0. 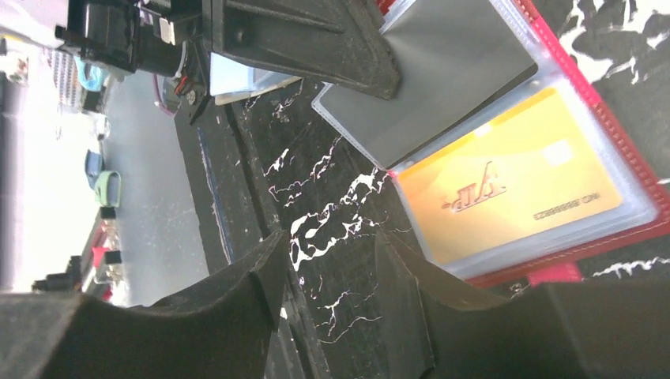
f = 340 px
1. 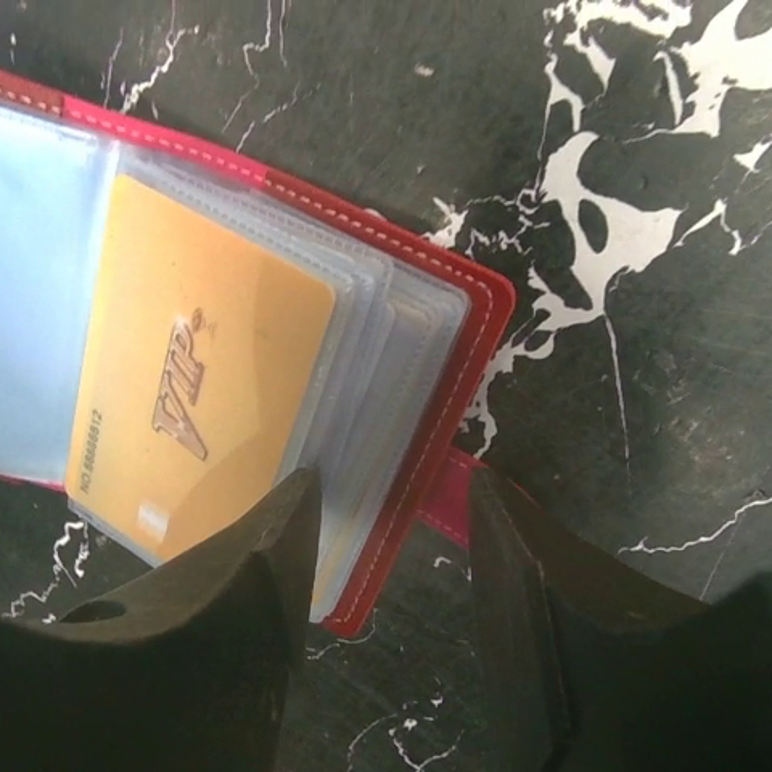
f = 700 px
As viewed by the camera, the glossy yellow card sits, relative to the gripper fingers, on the left.
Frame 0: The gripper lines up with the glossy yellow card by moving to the right.
